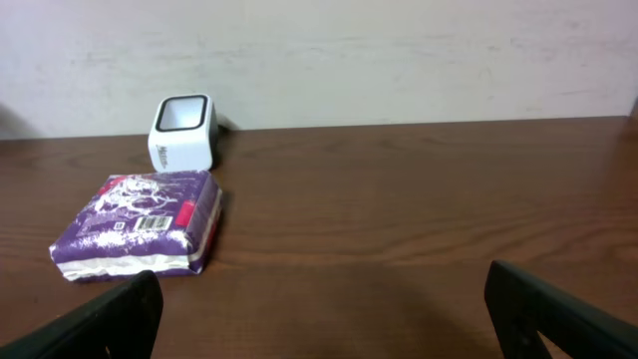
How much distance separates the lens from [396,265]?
31.2cm

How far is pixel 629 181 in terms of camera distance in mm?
410

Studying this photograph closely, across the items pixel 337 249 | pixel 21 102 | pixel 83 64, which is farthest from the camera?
pixel 21 102

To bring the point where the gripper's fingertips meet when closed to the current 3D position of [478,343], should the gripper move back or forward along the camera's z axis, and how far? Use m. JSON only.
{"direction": "forward", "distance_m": 0.147}

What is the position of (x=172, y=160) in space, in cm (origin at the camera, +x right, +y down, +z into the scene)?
(-20.9, -2.6, 47.2)

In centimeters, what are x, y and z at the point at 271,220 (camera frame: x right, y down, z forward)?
(-5.2, 5.1, 38.3)

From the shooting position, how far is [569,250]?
1.037 ft

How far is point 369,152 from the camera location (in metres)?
0.516

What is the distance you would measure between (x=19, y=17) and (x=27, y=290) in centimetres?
47.9

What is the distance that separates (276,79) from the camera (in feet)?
1.879

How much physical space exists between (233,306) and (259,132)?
383 mm

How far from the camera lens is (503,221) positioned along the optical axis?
35.7 cm

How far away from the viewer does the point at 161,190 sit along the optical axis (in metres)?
0.333

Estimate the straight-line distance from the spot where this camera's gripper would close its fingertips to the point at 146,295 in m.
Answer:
0.047

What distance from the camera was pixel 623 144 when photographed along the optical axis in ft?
1.632

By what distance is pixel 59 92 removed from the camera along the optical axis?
1.945 feet

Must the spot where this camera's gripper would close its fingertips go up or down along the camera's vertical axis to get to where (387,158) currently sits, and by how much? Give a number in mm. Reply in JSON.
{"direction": "up", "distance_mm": 65}

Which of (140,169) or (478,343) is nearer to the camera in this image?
(478,343)

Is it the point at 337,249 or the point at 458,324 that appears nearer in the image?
the point at 458,324

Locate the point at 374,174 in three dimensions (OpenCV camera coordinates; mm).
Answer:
(82, -6, 458)

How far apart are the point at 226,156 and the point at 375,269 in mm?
325

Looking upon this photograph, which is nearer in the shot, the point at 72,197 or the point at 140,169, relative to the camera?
the point at 72,197

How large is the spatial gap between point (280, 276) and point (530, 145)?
450 millimetres

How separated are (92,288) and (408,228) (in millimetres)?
325

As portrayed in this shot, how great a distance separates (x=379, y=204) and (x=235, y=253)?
17.7 cm

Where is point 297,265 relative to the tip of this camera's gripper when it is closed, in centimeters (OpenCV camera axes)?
(-1.8, 5.2, 22.5)

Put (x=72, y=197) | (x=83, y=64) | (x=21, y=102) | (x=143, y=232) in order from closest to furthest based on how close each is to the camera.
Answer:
1. (x=143, y=232)
2. (x=72, y=197)
3. (x=83, y=64)
4. (x=21, y=102)
